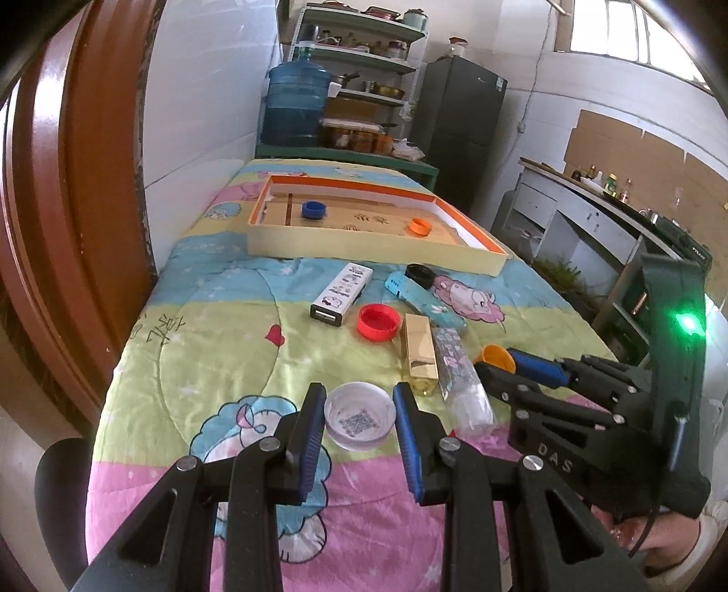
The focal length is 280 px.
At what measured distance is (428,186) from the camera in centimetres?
118.2

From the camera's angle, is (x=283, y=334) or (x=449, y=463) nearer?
(x=449, y=463)

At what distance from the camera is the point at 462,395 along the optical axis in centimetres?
15.0

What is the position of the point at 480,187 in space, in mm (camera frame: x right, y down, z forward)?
(1090, -1181, 2179)

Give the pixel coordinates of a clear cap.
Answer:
(359,421)

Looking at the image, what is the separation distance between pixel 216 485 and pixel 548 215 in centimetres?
161.8

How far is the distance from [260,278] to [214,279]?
0.134 feet

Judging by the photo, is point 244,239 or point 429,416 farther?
point 244,239

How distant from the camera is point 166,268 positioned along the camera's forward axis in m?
0.215

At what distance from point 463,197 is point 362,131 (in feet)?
4.897

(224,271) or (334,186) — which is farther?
(334,186)

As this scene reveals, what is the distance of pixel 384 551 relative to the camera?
0.090m

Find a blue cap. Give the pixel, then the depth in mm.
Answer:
[314, 210], 336 mm

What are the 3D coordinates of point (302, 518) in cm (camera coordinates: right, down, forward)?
(-2.5, 8.8, 9.7)

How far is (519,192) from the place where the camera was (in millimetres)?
1331

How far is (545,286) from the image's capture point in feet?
1.159

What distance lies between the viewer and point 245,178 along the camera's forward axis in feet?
1.632

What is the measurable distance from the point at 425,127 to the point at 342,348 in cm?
228.9

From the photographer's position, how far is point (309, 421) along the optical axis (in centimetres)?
9.2
